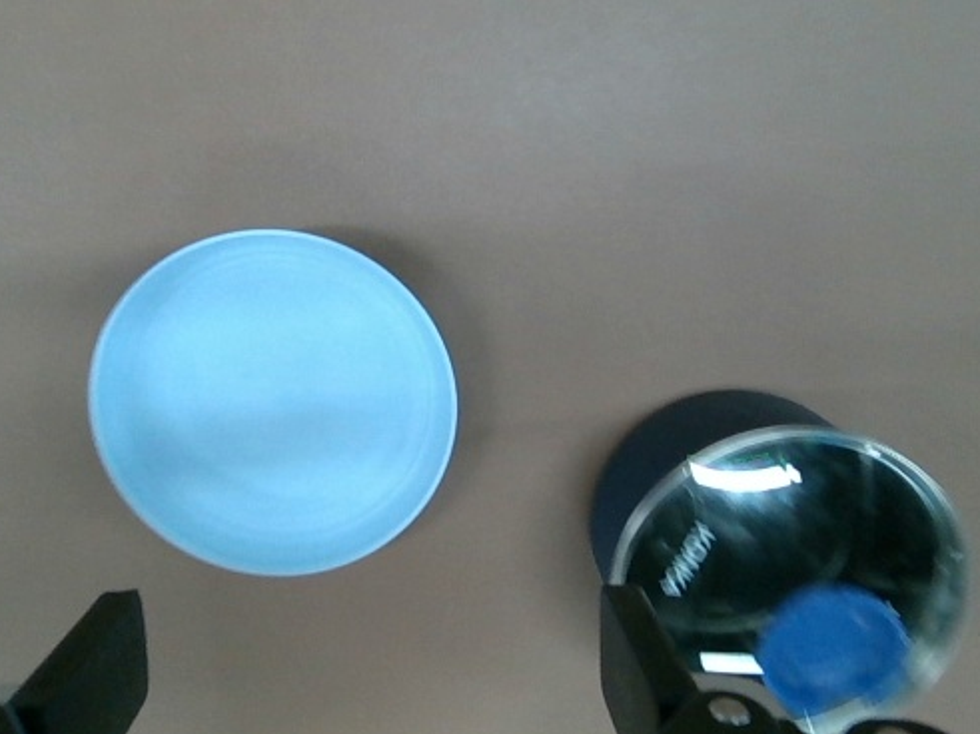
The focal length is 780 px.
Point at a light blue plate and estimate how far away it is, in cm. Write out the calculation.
Location: (274, 407)
Edges: (90, 401), (456, 401)
Apparent span = 456 - 90 = 366 px
Physical span ≈ 19.7 cm
Distance = focal length · physical span / apparent span = 780 · 19.7 / 366 = 42.0 cm
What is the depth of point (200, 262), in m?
0.411
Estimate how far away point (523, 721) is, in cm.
47.4
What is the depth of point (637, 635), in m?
0.126
